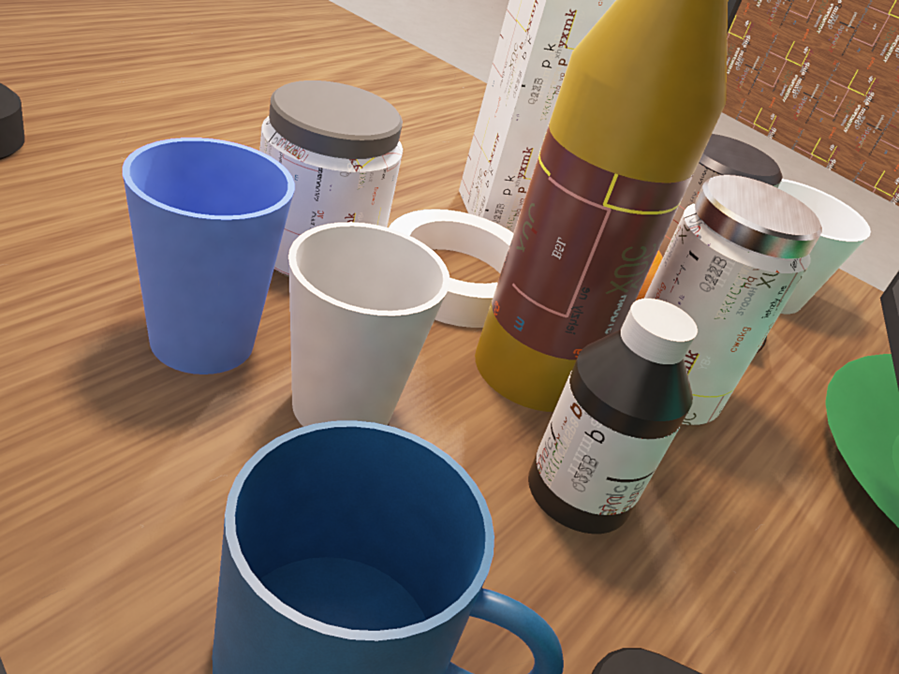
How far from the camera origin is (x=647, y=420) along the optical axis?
342mm

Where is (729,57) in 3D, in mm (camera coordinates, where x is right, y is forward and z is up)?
(1380, 3872, 1375)

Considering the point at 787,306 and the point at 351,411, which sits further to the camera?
the point at 787,306

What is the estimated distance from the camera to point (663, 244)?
1.732 feet

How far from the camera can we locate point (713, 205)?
40.5cm

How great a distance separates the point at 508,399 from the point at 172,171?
219 mm

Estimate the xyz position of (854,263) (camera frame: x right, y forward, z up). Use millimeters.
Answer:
(1491, 2897, 271)

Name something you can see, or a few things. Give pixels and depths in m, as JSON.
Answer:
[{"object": "cup", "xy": [205, 254], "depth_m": 0.358}, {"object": "bottle", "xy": [615, 419], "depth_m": 0.346}]

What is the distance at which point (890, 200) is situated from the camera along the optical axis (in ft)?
11.510

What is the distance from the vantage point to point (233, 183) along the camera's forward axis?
0.413m

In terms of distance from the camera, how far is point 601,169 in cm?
36.5

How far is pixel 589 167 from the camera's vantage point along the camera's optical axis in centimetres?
36.8

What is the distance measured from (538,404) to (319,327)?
0.156 metres

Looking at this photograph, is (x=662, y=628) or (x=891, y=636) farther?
(x=891, y=636)

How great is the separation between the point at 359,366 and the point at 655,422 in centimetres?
13.4

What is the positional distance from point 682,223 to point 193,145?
0.854ft

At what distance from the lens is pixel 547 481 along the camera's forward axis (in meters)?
0.387

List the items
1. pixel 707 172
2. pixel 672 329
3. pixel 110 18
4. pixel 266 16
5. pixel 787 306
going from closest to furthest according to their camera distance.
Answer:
1. pixel 672 329
2. pixel 707 172
3. pixel 787 306
4. pixel 110 18
5. pixel 266 16
